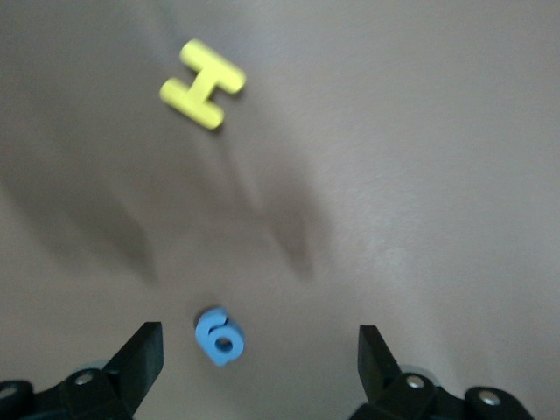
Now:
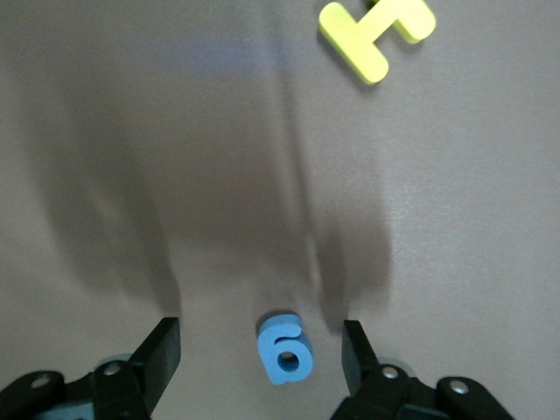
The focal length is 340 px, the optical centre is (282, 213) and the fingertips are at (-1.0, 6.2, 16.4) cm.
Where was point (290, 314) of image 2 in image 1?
[217, 308]
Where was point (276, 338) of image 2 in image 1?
[209, 328]
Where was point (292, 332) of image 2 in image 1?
[220, 321]
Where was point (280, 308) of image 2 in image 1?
[207, 305]
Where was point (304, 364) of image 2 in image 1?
[236, 344]
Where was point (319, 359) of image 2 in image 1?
[248, 338]
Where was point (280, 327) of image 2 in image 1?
[210, 320]
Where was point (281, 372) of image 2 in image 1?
[221, 355]
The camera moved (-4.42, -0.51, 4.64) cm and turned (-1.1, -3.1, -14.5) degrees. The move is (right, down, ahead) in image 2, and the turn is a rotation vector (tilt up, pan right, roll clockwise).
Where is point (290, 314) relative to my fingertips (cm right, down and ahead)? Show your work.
In image 1: (217, 308)
Lens distortion: small
Corrected for the turn = (217, 308) rotated by (1.1, 3.1, 14.5) degrees = (215, 283)
Shift in x = 215 - 290 = -75 px
Pixels from centre = 215 - 282 = -67 px
Depth = (focal length * move right - pixels from centre * move ahead) / shift = (340 * (-4.42) - (-67) * 4.64) / (-75) = (-1502.8 - (-310.88)) / (-75) = -1191.92 / (-75) = 15.9 cm
Right of the camera = (x - centre x) * depth / focal length = (290 - 282) * 15.9 / 340 = 0.4 cm
Down from the camera = (y - centre y) * depth / focal length = (314 - 213) * 15.9 / 340 = 4.7 cm
From the fingertips = (right, down, depth) - fingertips = (0.4, 4.7, 15.9) - (-1.0, 6.2, 16.4) = (1.4, -1.5, -0.5) cm
Is that point where the fingertips would close? maybe
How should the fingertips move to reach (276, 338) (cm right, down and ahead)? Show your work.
In image 1: (209, 328)
Lens distortion: small
Corrected for the turn = (209, 328) rotated by (1.1, 3.1, 14.5) degrees = (203, 300)
Shift in x = 203 - 276 = -73 px
Pixels from centre = 203 - 282 = -79 px
Depth = (focal length * move right - pixels from centre * move ahead) / shift = (340 * (-4.42) - (-79) * 4.64) / (-73) = (-1502.8 - (-366.56)) / (-73) = -1136.24 / (-73) = 15.6 cm
Right of the camera = (x - centre x) * depth / focal length = (276 - 282) * 15.6 / 340 = -0.3 cm
Down from the camera = (y - centre y) * depth / focal length = (338 - 213) * 15.6 / 340 = 5.7 cm
From the fingertips = (right, down, depth) - fingertips = (-0.3, 5.7, 15.6) - (-1.0, 6.2, 16.4) = (0.7, -0.5, -0.8) cm
Is that point where the fingertips would close? yes
